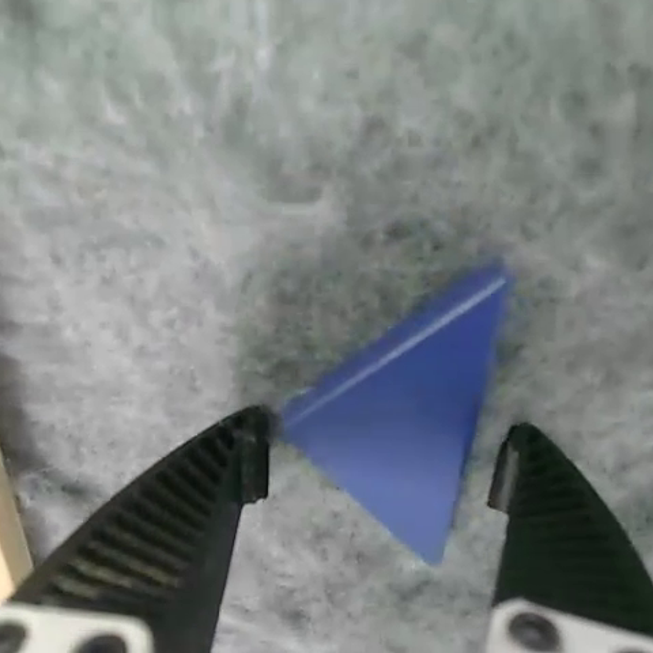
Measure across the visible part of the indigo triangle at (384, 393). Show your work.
Real span: about 2.9 cm
Endpoints: (321, 378), (478, 417)
Span in the image = sqrt((478 - 321)^2 + (417 - 378)^2) = 162 px
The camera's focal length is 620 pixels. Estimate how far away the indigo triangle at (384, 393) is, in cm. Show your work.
Distance = focal length * real span / span in the image = 620 * 2.9 / 162 = 11.1 cm
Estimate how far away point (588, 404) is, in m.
0.11
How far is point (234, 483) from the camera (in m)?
0.11
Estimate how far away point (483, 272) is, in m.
0.10
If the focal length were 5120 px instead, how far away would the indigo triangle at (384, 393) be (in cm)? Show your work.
Distance = focal length * real span / span in the image = 5120 * 2.9 / 162 = 91.7 cm
